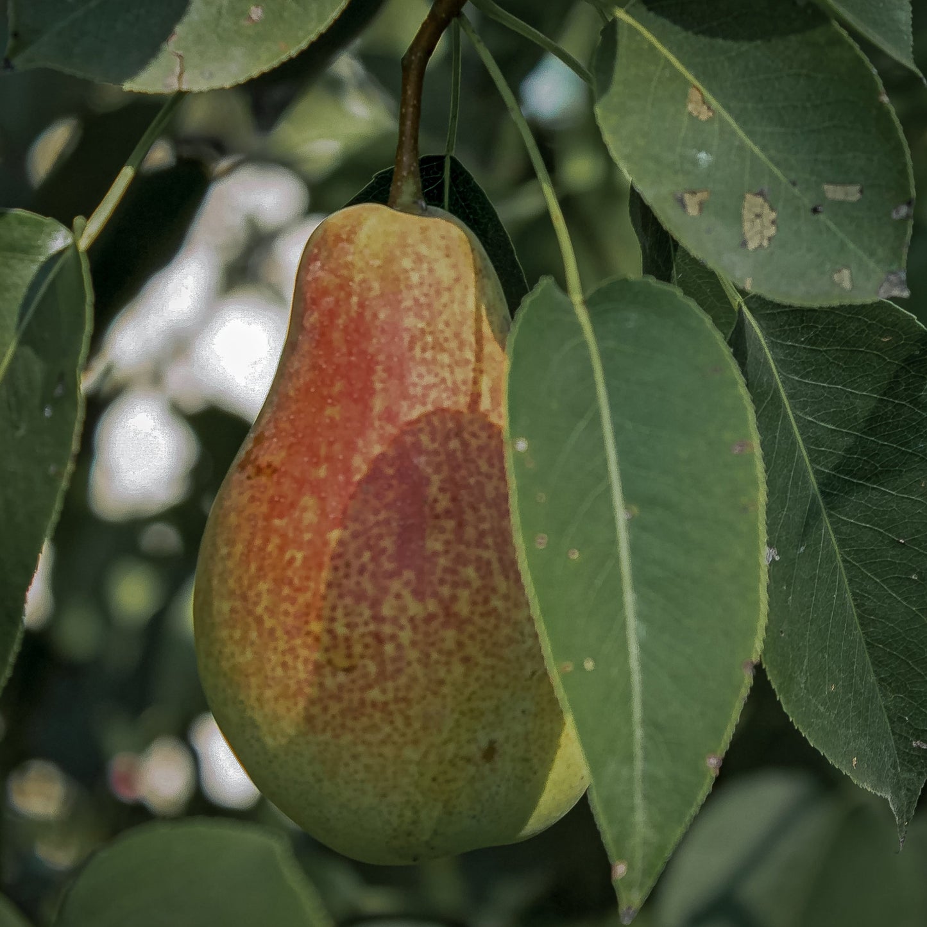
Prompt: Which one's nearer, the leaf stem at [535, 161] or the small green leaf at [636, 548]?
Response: The small green leaf is closer.

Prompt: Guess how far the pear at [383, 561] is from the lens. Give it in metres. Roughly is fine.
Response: 0.29 metres.

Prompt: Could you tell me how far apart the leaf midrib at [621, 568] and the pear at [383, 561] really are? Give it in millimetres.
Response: ~47 millimetres

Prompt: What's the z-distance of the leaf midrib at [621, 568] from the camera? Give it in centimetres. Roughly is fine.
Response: Roughly 25 centimetres.

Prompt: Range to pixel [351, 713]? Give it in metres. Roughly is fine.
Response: That's 0.29 metres.

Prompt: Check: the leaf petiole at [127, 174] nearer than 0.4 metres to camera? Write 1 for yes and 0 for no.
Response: 1

